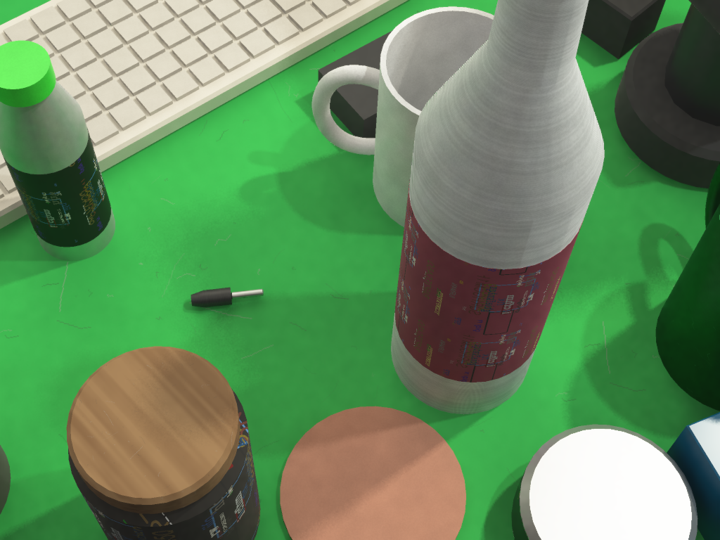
the bottle seen at (51, 156) or the point at (191, 47) farther away: The point at (191, 47)
the jar seen at (163, 449) distance from viewpoint: 0.430 m
range the bottle seen at (51, 156) to the jar seen at (163, 449): 0.181 m
the plug seen at (221, 297) camera range: 0.597 m
the point at (633, 43) depth: 0.705 m
